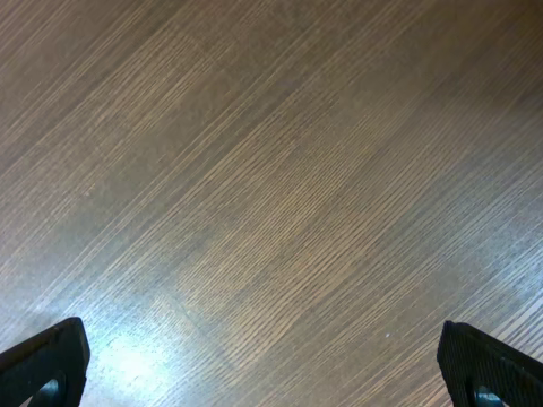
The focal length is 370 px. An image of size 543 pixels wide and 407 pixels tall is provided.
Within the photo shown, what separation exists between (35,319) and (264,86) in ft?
0.937

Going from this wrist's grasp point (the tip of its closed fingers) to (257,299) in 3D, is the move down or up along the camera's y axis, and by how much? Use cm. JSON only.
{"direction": "down", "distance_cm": 4.5}

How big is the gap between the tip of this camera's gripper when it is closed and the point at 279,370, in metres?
0.236

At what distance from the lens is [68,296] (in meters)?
0.321

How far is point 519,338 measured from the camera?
290 millimetres

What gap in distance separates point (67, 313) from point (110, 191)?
0.376 ft

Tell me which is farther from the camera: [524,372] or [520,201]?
[520,201]

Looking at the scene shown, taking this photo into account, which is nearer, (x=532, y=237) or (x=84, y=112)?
(x=532, y=237)

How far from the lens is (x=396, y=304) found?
29.8 cm

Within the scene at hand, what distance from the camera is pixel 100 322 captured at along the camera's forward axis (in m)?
0.319

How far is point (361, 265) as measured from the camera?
0.982ft

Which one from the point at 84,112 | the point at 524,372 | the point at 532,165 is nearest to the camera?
the point at 524,372

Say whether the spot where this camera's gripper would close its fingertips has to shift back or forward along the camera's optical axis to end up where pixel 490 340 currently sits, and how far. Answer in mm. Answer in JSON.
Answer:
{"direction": "back", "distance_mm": 17}

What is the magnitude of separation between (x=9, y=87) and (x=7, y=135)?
0.042 meters

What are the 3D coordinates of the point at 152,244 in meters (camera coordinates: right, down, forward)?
(-0.102, 0.035, 0.314)

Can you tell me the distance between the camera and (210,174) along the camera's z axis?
1.012 ft

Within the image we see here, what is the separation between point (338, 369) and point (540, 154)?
0.775 ft

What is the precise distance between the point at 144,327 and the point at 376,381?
200 millimetres

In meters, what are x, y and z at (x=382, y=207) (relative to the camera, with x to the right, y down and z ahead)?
(0.090, 0.003, 0.297)

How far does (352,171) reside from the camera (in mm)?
299

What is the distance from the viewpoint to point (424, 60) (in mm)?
293

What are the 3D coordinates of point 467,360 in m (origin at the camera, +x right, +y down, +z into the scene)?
(0.045, 0.036, 0.083)

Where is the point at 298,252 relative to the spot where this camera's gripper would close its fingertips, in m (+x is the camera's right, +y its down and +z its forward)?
(0.022, 0.006, 0.209)

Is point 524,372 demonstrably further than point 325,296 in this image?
No

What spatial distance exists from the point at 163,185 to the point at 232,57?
0.123 m

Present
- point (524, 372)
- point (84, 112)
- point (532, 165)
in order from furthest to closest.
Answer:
point (84, 112)
point (532, 165)
point (524, 372)

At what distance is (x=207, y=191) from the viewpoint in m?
0.309
